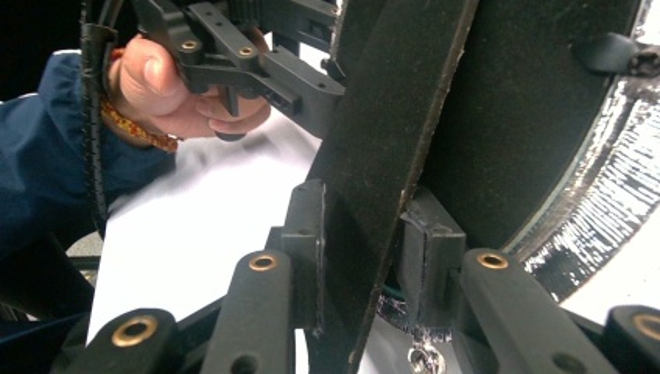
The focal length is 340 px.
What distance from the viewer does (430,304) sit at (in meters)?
0.069

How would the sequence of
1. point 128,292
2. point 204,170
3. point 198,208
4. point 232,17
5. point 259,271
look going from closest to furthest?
point 259,271 < point 232,17 < point 128,292 < point 198,208 < point 204,170

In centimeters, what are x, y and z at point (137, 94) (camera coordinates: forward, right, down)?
(21.1, -12.0, -5.8)

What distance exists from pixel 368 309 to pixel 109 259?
22.6 cm

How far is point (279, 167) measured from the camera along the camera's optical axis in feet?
0.802

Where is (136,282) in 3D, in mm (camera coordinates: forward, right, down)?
(212, -122, 61)

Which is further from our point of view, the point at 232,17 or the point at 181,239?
the point at 181,239

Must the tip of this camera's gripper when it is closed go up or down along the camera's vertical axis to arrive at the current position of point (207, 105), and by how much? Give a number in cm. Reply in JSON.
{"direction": "up", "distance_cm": 5.9}

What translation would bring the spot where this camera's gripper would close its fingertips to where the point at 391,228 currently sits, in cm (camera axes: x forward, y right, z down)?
(-3.3, 0.6, 0.3)

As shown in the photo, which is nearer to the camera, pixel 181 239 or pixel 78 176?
pixel 181 239

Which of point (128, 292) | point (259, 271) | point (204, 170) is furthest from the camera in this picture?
point (204, 170)

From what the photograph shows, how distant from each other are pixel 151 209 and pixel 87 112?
3.16 inches

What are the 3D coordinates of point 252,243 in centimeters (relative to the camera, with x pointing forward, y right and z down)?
(20.2, -4.6, 3.4)

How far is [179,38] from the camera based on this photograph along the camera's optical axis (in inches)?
6.37

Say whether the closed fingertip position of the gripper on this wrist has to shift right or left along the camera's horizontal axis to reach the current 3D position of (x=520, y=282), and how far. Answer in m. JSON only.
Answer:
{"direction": "right", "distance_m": 0.025}

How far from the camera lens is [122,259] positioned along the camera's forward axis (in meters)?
0.234

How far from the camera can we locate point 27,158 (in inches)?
10.08

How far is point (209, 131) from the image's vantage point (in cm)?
25.3

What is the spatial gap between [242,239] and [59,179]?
182 mm

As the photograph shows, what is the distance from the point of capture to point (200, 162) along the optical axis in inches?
11.25

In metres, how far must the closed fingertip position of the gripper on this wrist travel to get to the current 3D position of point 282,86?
0.070

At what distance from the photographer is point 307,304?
74 mm

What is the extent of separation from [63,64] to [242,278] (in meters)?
0.296

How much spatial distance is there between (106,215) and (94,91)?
10.5 cm

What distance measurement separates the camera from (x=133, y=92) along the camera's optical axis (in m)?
0.212

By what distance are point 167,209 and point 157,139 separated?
0.191 feet

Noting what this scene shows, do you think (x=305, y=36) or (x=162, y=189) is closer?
(x=305, y=36)
